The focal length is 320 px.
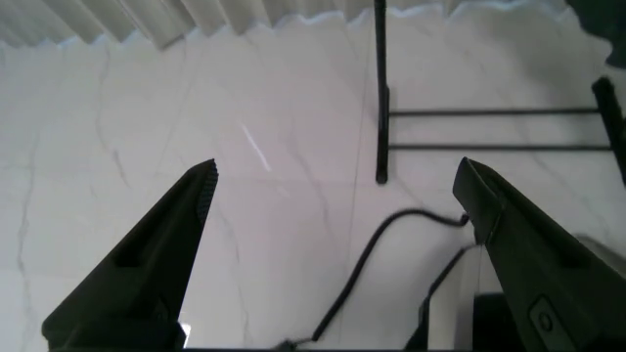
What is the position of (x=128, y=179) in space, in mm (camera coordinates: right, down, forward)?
(-746, 7, 1300)

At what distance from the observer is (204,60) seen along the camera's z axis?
151.3 cm

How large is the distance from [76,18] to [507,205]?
2.099m

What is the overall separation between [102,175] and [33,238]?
0.345 meters

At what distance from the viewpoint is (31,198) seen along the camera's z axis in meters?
1.352

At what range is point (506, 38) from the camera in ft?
4.083

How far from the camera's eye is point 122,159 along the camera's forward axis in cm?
135.1

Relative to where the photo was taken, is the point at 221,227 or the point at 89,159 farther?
the point at 89,159

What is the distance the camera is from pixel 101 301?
0.133m

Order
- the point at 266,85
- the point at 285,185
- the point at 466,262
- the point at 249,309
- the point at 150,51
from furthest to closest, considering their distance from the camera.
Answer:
the point at 150,51 → the point at 266,85 → the point at 285,185 → the point at 249,309 → the point at 466,262

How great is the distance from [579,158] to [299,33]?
1.185m

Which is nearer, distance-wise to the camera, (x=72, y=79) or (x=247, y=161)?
(x=247, y=161)

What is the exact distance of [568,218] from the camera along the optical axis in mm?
932

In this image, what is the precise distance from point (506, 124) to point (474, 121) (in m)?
0.100

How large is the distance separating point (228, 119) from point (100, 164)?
0.594m

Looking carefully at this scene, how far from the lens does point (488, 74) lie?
3.900 ft

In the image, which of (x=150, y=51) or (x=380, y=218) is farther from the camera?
(x=150, y=51)

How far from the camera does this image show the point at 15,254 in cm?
124.0

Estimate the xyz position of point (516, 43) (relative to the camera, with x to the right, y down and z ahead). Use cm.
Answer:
(80.1, -52.2, 122.4)

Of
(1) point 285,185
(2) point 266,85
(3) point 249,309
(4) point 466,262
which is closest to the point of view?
(4) point 466,262

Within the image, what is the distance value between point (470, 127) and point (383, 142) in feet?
1.019

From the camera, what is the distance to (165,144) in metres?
1.343

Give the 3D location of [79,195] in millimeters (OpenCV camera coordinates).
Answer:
(-959, 72, 1312)
